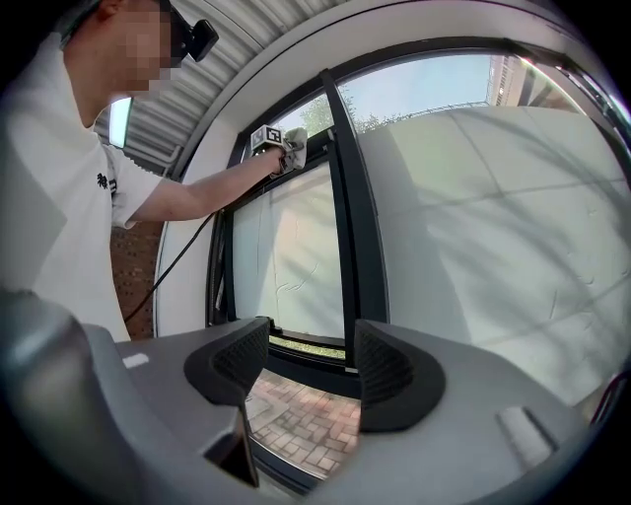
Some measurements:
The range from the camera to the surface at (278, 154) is 0.408 metres.
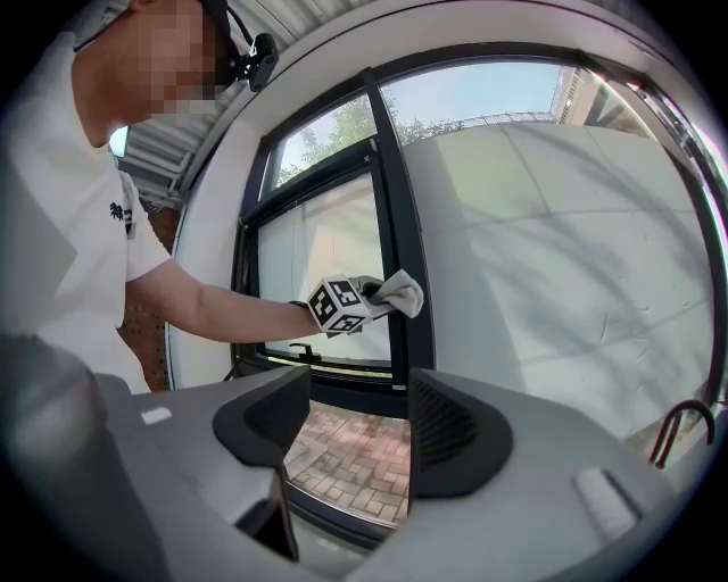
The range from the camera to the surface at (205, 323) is 0.252 metres.
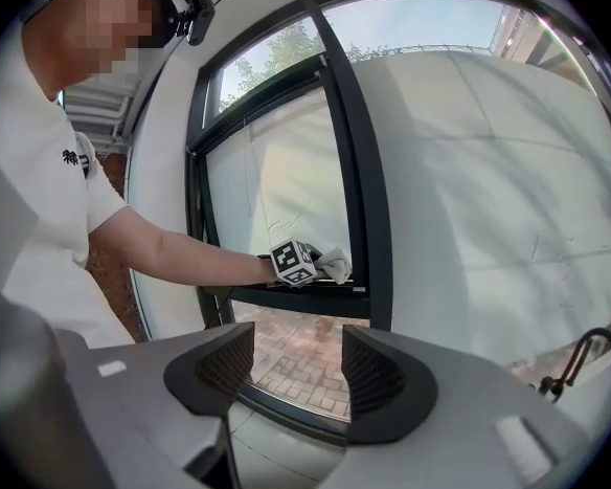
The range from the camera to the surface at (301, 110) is 0.507 metres.
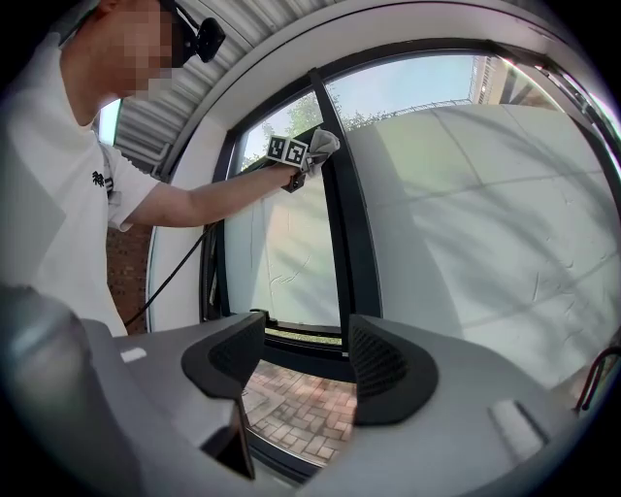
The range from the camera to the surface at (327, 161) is 0.438 metres.
